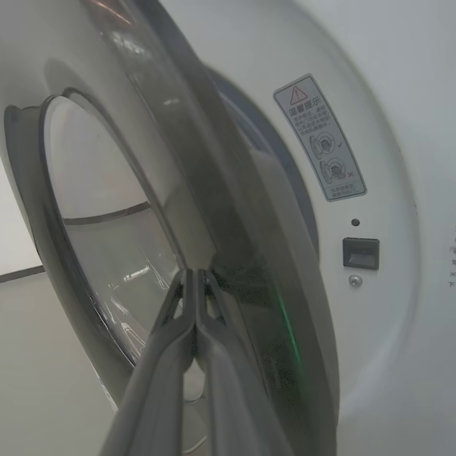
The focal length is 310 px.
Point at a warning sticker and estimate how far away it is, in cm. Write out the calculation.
Pixel: (299, 97)
Edge pixels: (291, 83), (351, 196)
Apparent size = √((351 − 291)² + (196 − 83)²) = 128 px
Physical size ≈ 8.2 cm
Depth = focal length × physical size ÷ apparent size = 310 × 8.2 ÷ 128 = 19.9 cm
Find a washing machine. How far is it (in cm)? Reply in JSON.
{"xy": [322, 149], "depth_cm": 20.1}
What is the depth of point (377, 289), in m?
0.214
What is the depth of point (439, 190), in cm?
15.6
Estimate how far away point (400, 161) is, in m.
0.172
